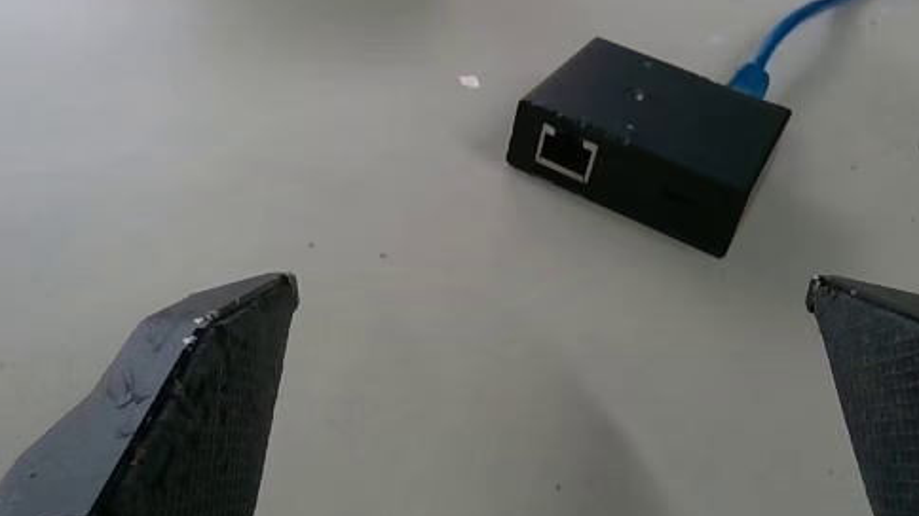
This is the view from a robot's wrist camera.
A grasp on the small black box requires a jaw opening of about 2.2 in.
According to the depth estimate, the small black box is 6.8 in from the camera.
